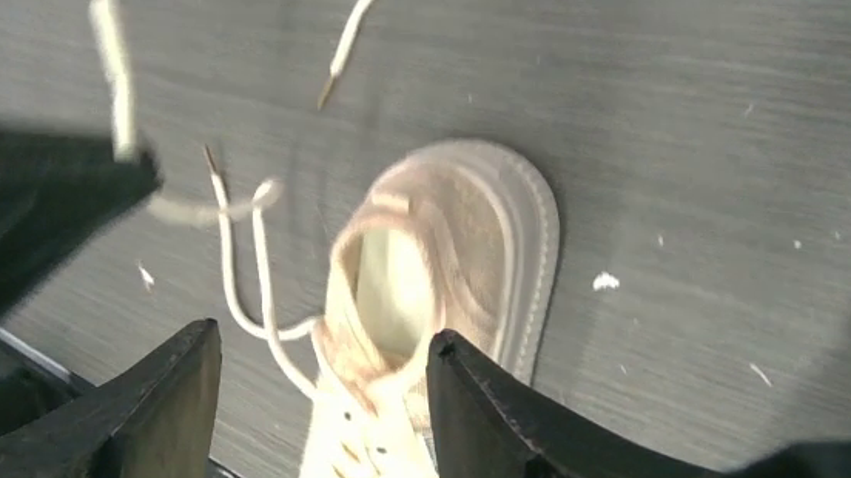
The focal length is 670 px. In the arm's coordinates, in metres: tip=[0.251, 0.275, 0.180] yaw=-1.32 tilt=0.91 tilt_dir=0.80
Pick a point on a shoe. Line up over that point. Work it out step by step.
Shoe: pixel (444, 258)
Where the gripper would land: (497, 276)
Error right in the image ≈ -0.011 m
Error up in the image ≈ 0.008 m
Image right, in the arm's axes = (cos(yaw), sin(yaw)) = (cos(-1.32), sin(-1.32)) = (0.248, -0.969)
Image up, in the arm's axes = (-sin(yaw), cos(yaw)) = (0.969, 0.248)
Move = error right × image right + error up × image up = -0.011 × (0.248, -0.969) + 0.008 × (0.969, 0.248) = (0.005, 0.013) m
Goal = tip + move = (0.251, 0.275) + (0.005, 0.013) = (0.256, 0.288) m
Distance to move = √(0.005² + 0.013²) = 0.014 m
Lined up already (within 0.02 m)? 0.014 < 0.02, so yes
